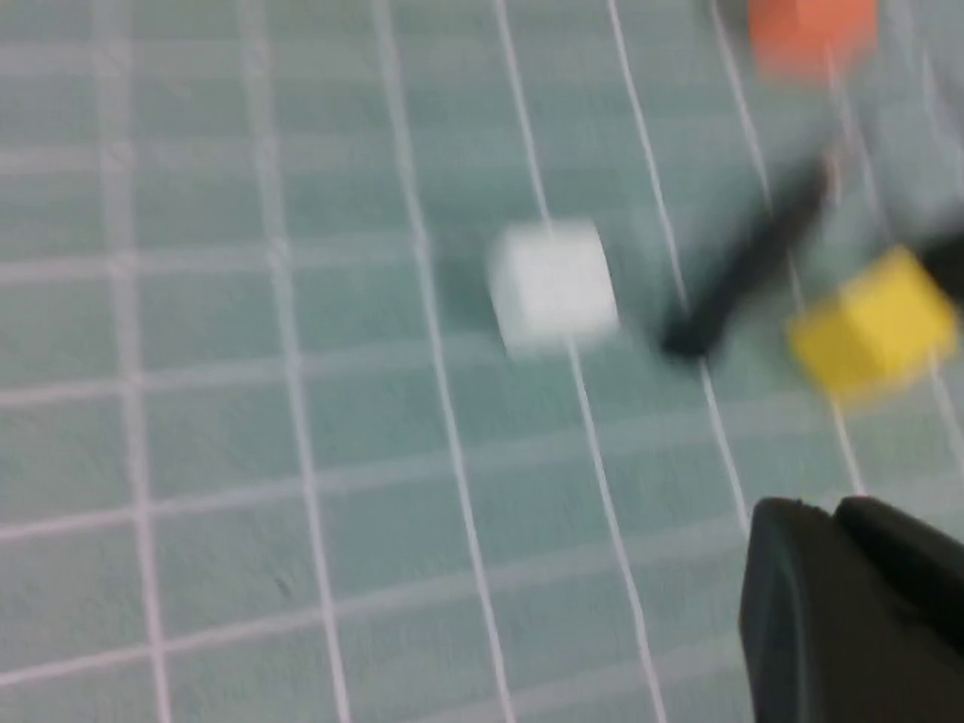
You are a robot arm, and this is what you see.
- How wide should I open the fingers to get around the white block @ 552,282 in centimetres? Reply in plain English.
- I'd estimate 4.2 centimetres.
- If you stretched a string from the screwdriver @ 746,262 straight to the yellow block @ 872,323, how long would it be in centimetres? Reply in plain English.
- 5.7 centimetres or so.
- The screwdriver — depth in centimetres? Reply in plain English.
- Close to 36.2 centimetres.
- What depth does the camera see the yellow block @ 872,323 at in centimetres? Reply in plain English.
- Roughly 32.4 centimetres from the viewpoint.
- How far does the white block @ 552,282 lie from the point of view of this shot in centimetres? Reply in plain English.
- The camera is 31.0 centimetres from the white block @ 552,282.
